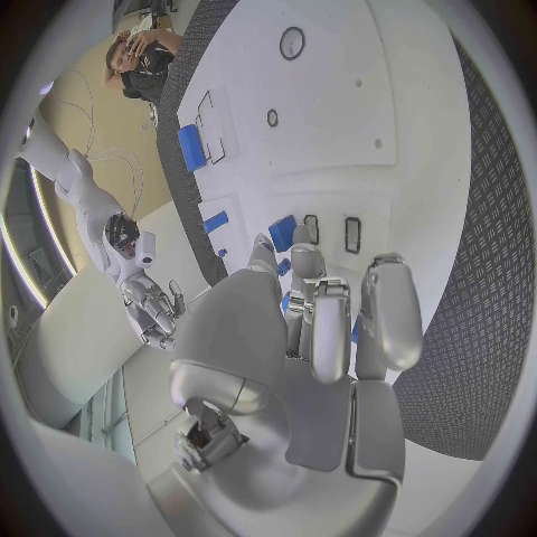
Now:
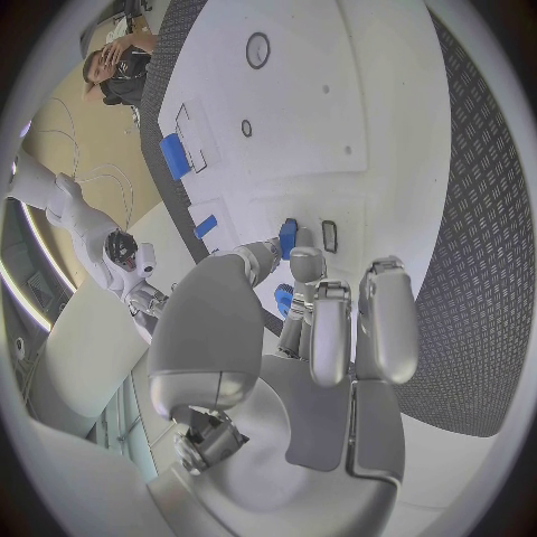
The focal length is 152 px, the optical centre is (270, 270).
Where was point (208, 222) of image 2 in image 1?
[218, 218]
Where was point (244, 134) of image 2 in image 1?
[269, 124]
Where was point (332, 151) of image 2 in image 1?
[362, 144]
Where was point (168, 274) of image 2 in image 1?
[170, 274]
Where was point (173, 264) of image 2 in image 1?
[177, 265]
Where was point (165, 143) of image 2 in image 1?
[183, 133]
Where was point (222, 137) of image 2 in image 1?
[244, 127]
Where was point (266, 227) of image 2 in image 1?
hidden
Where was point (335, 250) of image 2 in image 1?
[357, 250]
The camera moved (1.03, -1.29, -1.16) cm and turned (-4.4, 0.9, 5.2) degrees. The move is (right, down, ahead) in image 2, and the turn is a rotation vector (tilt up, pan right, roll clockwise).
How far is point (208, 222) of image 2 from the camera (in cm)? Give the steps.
In image 1: (218, 218)
Lens distortion: too large to triangulate
Depth by eye ≈ 21.5 cm
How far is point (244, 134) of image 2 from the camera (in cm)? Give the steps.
In image 1: (269, 124)
Lens distortion: too large to triangulate
Depth by eye ≈ 10.8 cm
